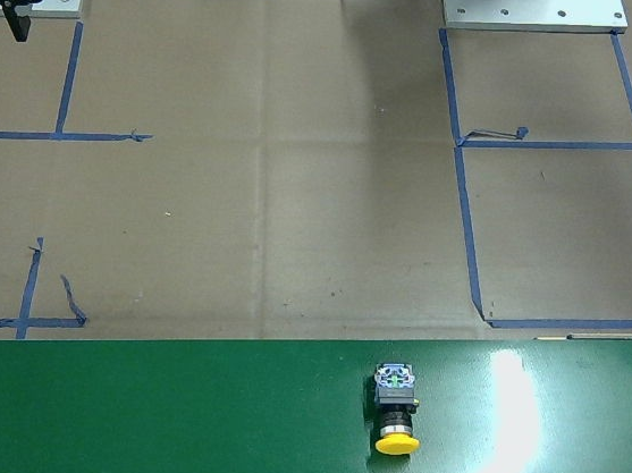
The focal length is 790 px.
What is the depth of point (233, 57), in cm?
103.3
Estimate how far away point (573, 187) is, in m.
0.964
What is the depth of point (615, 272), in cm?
90.8
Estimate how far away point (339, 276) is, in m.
0.887
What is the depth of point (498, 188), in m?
0.954
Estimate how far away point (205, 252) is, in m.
0.893
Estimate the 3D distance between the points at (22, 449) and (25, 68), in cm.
50.7
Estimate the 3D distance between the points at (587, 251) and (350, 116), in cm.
32.8
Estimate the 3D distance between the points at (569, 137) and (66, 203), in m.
0.619
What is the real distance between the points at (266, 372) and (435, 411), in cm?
16.5
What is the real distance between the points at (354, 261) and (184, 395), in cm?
25.3
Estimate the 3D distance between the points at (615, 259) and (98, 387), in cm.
58.7
